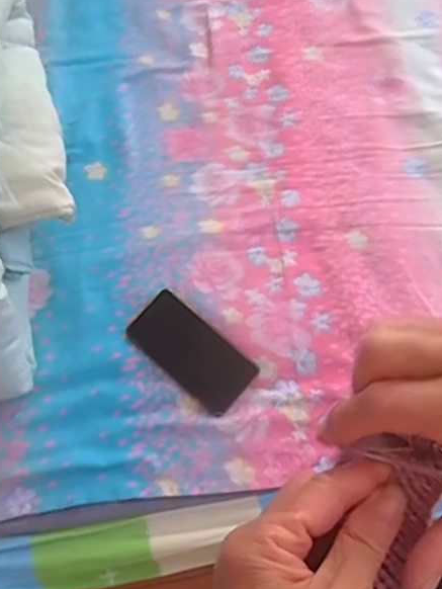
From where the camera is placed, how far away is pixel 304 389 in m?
0.76

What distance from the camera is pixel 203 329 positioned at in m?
0.79

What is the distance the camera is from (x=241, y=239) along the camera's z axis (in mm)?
839

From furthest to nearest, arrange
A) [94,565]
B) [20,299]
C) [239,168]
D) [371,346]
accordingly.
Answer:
[239,168], [20,299], [94,565], [371,346]

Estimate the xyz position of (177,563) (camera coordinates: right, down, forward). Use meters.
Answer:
(-0.047, 0.306, 0.743)

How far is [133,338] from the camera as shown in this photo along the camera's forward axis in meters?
0.80

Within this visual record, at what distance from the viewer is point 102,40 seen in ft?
3.30

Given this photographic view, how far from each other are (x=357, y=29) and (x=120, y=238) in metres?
0.51

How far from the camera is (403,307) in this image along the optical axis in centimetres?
77.0

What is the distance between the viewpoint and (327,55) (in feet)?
3.13

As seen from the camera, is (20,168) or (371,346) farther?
(20,168)

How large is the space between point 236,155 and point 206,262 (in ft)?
0.58

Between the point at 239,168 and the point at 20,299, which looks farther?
the point at 239,168

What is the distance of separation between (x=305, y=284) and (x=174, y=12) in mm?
530

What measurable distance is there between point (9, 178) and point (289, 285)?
0.36m

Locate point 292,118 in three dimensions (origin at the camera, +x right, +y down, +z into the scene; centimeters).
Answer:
(10.7, -26.1, 90.9)

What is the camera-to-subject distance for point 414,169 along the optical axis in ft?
2.80

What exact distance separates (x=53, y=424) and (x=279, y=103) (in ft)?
1.77

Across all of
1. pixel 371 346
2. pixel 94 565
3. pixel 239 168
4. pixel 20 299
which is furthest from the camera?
pixel 239 168

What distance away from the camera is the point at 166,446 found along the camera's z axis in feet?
2.49

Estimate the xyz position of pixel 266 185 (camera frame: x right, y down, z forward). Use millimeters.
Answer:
(64, -151, 858)

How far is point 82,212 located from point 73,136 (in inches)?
4.63

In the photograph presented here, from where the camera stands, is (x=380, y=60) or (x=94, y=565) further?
(x=380, y=60)
